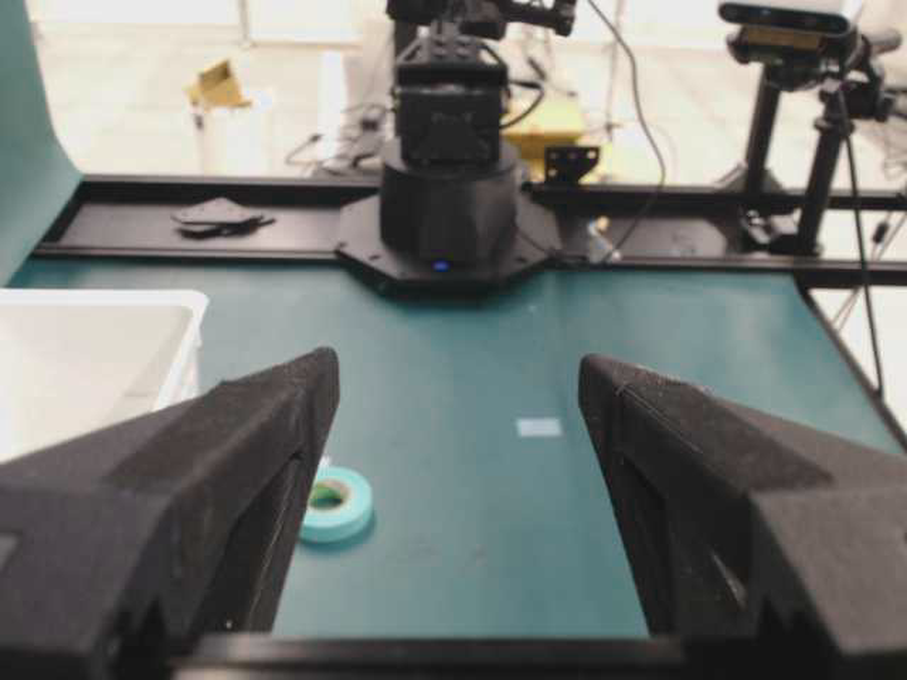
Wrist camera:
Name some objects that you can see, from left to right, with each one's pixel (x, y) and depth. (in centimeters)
white plastic bin: [72, 363]; 53.1 cm
yellow object: [218, 85]; 258.5 cm
white plastic bin: [238, 142]; 256.9 cm
teal tape roll: [340, 502]; 54.7 cm
black plastic part: [448, 98]; 74.2 cm
black plastic part: [455, 214]; 76.4 cm
white sticker: [526, 427]; 62.2 cm
black plastic part: [532, 238]; 82.0 cm
black plastic part: [563, 165]; 98.3 cm
yellow object: [754, 34]; 71.2 cm
black plastic part: [765, 111]; 89.6 cm
black plastic part: [832, 135]; 81.3 cm

